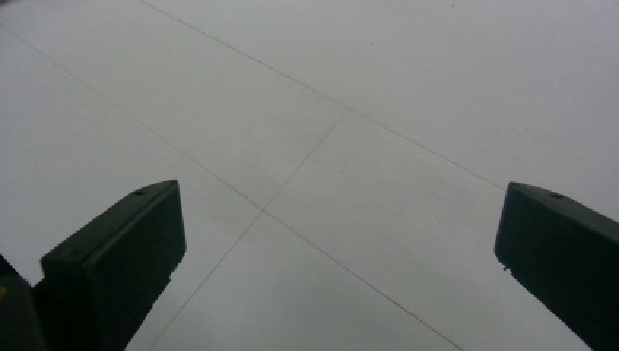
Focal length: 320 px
> Report the depth value at the spot at (308, 253). [centimeters]
It's about 18 centimeters away.
> What distance separates the spot at (545, 110) from the camera (centimeters)?
That's 21 centimeters.
> Please report the distance between the lens and the spot at (546, 88). [centimeters]
The spot at (546, 88) sits about 22 centimeters away.
> From where this photo was taken, how far away is the spot at (76, 224) (centimeters)?
19 centimeters.
> From where the camera is, is the spot at (584, 28) the more distant one compared to the spot at (297, 246)? (yes/no)
yes
